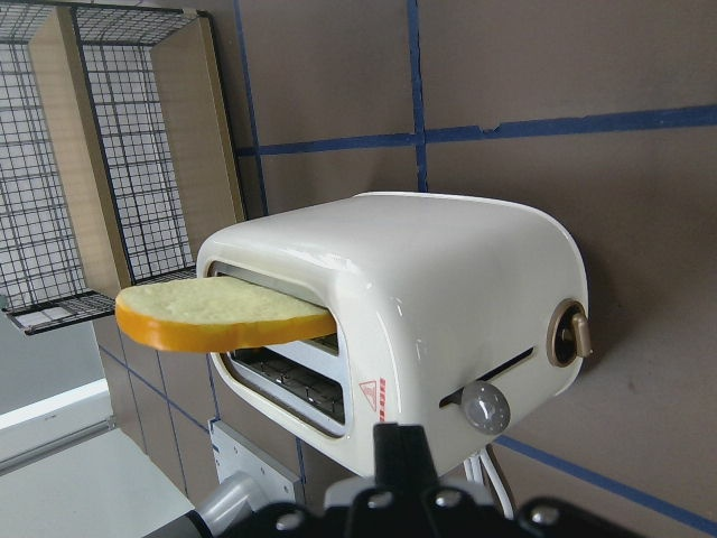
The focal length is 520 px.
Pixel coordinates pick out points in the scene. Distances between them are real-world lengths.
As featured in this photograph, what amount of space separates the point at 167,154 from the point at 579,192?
581 mm

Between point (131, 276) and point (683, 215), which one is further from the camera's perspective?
point (131, 276)

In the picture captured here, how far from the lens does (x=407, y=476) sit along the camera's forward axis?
0.411 feet

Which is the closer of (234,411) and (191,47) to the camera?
(191,47)

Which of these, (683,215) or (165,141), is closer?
(683,215)

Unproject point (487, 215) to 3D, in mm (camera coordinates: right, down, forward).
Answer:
(77, -33, 318)

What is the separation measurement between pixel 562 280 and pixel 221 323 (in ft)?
0.62

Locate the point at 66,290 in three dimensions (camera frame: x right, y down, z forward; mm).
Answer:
(-375, 28, 664)

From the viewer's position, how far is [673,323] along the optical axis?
0.971ft

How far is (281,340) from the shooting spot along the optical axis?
0.862ft

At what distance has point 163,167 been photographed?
2.374 ft

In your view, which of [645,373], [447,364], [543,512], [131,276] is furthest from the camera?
[131,276]

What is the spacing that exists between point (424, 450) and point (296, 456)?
59.1 centimetres

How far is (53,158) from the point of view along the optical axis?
2.096 feet

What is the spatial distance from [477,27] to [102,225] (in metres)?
0.41

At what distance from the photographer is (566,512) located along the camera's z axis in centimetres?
10.5

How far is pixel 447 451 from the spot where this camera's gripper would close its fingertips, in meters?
0.10

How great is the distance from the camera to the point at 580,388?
0.35 m

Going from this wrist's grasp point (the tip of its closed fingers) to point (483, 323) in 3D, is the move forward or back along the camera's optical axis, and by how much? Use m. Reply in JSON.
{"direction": "forward", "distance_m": 0.095}

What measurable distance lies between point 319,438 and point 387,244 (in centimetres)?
12.0

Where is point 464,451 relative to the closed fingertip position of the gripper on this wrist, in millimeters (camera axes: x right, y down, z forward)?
(40, 33, 99)

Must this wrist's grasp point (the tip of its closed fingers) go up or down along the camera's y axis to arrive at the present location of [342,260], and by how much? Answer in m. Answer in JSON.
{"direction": "up", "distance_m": 0.062}

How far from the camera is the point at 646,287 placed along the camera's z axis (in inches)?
11.90

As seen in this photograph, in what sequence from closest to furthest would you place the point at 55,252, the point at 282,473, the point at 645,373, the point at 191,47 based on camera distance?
the point at 645,373, the point at 191,47, the point at 55,252, the point at 282,473

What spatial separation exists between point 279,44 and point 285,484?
552 mm

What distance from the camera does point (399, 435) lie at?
14.8cm

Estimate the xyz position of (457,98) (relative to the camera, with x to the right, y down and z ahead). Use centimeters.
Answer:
(6.8, -12.1, 36.8)
